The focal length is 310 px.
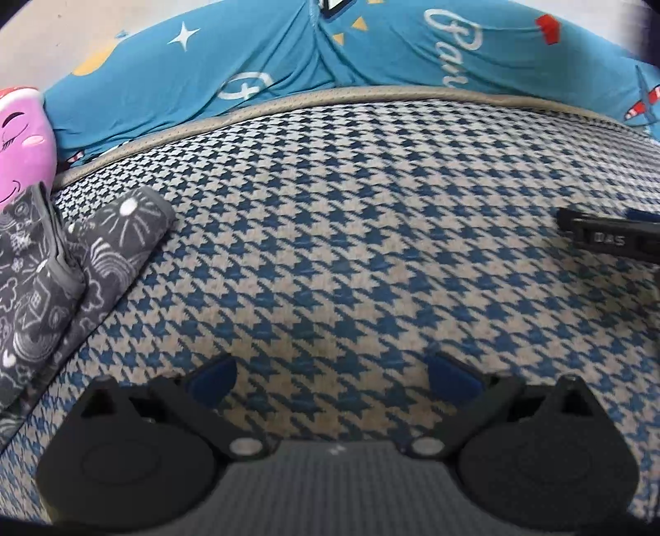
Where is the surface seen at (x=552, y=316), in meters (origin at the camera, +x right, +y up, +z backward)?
(0.133, -0.020, -0.155)

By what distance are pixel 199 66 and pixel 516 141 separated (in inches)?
15.98

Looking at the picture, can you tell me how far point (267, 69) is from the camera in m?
0.319

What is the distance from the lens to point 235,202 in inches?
9.43

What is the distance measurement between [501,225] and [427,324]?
0.101 meters

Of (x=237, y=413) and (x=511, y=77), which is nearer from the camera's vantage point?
(x=237, y=413)

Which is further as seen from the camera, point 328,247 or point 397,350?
point 328,247

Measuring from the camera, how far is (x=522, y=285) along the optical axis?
0.169 metres

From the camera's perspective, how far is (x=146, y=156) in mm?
326

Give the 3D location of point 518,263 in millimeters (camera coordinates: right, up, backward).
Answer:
(121, 14, -178)

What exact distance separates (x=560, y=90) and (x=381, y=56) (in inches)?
11.13

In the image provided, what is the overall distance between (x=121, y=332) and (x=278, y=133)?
24.9 centimetres

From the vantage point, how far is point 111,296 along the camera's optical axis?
18.3 centimetres

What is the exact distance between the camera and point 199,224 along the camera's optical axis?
23.1 cm

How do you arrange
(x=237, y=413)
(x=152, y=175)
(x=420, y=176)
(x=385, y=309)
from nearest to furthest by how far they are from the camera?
(x=237, y=413)
(x=385, y=309)
(x=420, y=176)
(x=152, y=175)

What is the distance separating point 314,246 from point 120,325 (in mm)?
157

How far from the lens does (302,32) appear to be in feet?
0.947

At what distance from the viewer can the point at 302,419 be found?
0.141 meters

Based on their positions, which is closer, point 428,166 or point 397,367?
point 397,367

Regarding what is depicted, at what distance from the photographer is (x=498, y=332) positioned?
0.154 m

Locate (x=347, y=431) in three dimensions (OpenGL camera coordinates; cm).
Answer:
(0.5, -7.1, -13.5)

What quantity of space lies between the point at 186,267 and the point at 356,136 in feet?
0.649

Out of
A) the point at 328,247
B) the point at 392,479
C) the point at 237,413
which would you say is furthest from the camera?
the point at 328,247
